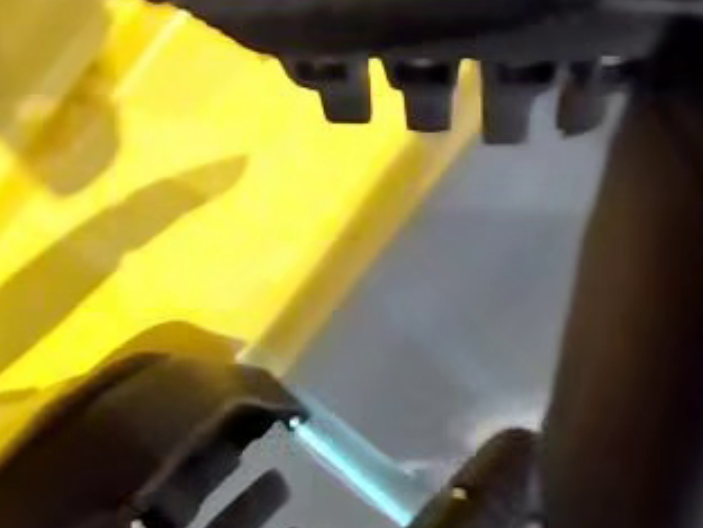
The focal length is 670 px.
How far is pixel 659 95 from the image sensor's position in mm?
53

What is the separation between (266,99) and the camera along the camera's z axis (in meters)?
0.244

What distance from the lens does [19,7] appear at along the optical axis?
0.138 meters

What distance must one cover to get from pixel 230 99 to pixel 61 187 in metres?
0.059

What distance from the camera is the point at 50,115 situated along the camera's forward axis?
0.152 meters

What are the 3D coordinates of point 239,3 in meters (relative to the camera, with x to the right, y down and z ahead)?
(-0.010, -0.024, 0.062)

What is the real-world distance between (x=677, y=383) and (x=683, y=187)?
15 millimetres

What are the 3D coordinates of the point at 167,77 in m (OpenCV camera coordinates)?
(-0.046, -0.047, 0.175)

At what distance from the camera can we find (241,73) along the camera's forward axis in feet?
0.669

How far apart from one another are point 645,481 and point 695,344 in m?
0.014

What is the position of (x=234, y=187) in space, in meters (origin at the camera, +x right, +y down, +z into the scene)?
(-0.044, -0.029, 0.264)

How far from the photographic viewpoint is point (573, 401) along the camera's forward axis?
0.064 metres

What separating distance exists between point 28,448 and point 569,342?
0.605 feet

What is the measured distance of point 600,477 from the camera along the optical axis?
60 mm

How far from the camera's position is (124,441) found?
209 millimetres

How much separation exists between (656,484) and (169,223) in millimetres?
198

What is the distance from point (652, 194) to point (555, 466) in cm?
3.1

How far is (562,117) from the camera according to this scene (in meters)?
0.122
